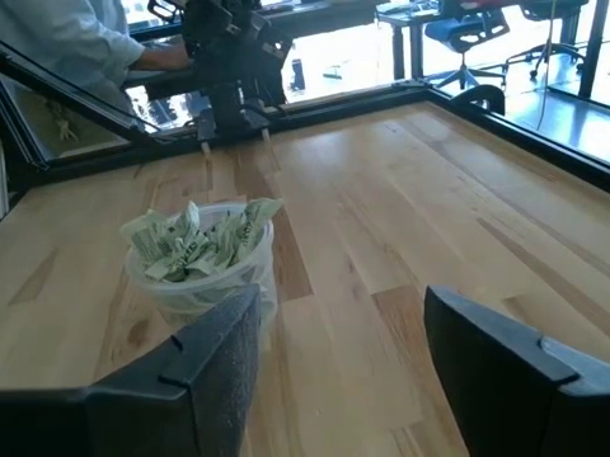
The surface at (407,222) and the surface at (216,302): which is further from the camera? My answer is the surface at (407,222).
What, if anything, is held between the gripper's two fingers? Nothing; the fingers are open with empty space between them.
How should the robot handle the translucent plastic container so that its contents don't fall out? Grip it gently by the sides and keep it upright.
I'd like the distance from the camera to the cup at (202,291). (Unit: metres) Roughly 0.261 m from the viewpoint.
distance from camera to the surface at (331,99)? (Unit: metres) That's 0.775 m.
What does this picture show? A wrist camera looks between two dark gripper fingers at a wooden tabletop with a translucent plastic container full of crumpled, pale green printed packets or papers, while other robot equipment and a person are in the background.
